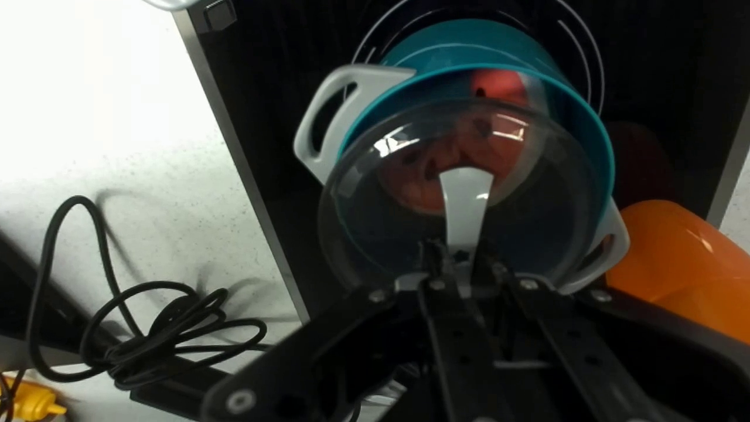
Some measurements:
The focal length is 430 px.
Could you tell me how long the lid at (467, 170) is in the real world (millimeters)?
About 105 millimeters

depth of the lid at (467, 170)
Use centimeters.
About 14.9 centimeters

